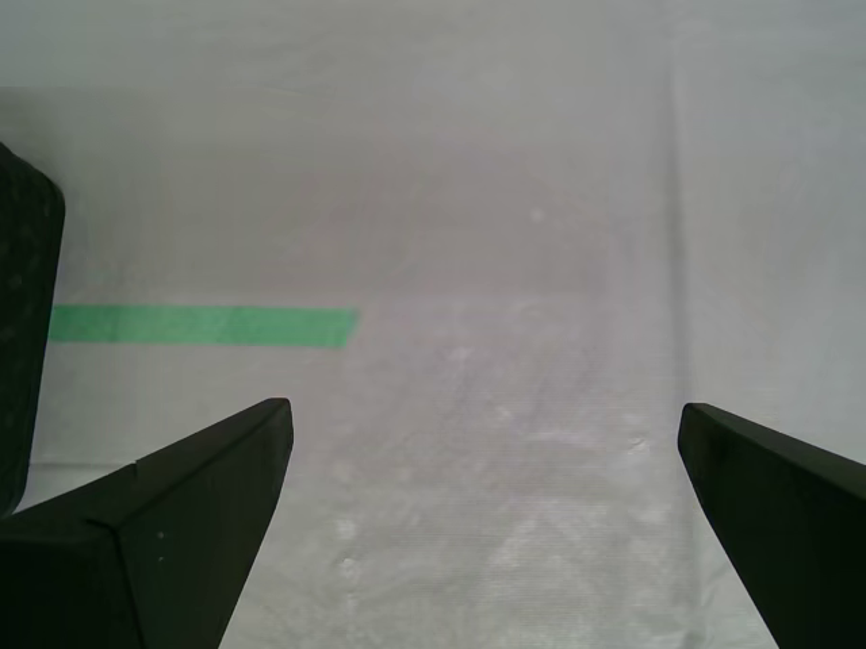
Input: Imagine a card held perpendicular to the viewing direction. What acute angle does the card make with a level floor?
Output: 9°.
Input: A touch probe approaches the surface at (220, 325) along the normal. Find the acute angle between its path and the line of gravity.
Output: 1°.
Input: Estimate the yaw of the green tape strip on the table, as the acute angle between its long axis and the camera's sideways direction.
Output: 1°.
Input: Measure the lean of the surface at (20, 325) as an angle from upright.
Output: 1°.
